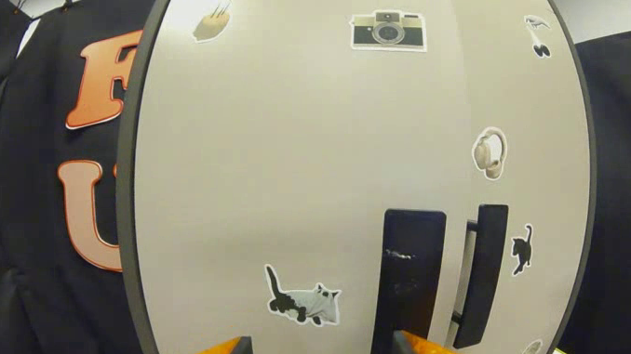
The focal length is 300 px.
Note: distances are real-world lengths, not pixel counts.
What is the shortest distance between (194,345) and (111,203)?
0.556 m

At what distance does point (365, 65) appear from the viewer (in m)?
0.197

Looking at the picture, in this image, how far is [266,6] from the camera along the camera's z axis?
0.207 meters

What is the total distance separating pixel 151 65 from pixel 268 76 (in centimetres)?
11.4

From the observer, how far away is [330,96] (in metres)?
0.199

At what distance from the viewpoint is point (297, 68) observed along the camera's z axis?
0.202 meters

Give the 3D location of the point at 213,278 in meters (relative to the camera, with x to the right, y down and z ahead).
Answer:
(-0.077, 0.085, 0.202)

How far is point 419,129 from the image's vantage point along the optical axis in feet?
0.630

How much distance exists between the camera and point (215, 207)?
204 millimetres

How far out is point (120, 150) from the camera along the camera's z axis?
217 millimetres

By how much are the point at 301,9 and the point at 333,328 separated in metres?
0.280

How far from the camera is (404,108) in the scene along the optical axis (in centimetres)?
19.4

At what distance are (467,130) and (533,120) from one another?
132 mm

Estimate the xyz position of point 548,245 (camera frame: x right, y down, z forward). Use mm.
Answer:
(252, 78, 241)

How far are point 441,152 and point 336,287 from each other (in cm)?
12.9

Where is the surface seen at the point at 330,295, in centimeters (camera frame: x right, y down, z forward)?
(1.0, 9.4, 19.3)

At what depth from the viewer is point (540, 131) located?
0.242m

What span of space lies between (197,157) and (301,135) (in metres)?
0.078
